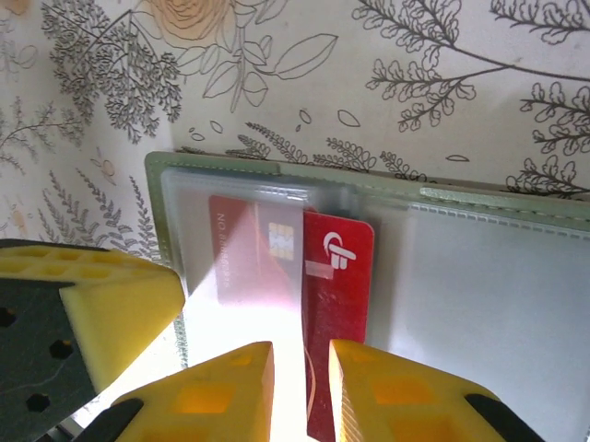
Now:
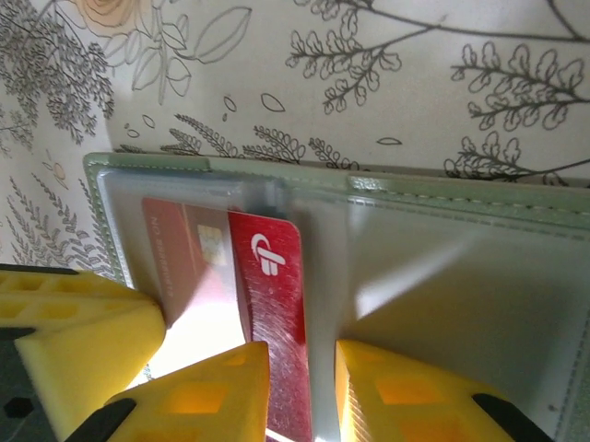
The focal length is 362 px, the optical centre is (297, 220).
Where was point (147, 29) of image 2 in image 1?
[227, 45]
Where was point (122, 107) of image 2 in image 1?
[189, 112]
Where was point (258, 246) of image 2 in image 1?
[330, 243]
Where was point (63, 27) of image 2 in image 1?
[136, 36]
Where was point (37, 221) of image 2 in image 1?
[74, 214]
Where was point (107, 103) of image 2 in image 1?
[173, 108]
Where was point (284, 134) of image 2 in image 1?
[356, 147]
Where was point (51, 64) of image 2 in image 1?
[116, 69]
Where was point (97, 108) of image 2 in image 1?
[161, 111]
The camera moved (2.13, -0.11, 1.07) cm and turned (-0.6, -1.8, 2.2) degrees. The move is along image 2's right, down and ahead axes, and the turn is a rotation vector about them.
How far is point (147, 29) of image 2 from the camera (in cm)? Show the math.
In image 1: (227, 45)
Lens distortion: small
Without the rotation = (227, 45) rotated by (0.6, 1.8, -2.2) degrees = (232, 44)
Parallax in x = 232 - 147 = 85 px
Pixels from centre = 232 - 297 = -65 px
Depth = (focal length * move right - pixels from centre * move ahead) / parallax = (362 * 2.13 - (-65) * 1.07) / 85 = (771.06 - (-69.55)) / 85 = 840.61 / 85 = 9.9 cm
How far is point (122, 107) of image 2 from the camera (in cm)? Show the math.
In image 1: (189, 112)
Lens distortion: small
Without the rotation = (189, 112) rotated by (0.6, 1.8, -2.2) degrees = (197, 113)
Parallax in x = 197 - 122 = 75 px
Pixels from centre = 197 - 297 = -100 px
Depth = (focal length * move right - pixels from centre * move ahead) / parallax = (362 * 2.13 - (-100) * 1.07) / 75 = (771.06 - (-107)) / 75 = 878.06 / 75 = 11.7 cm
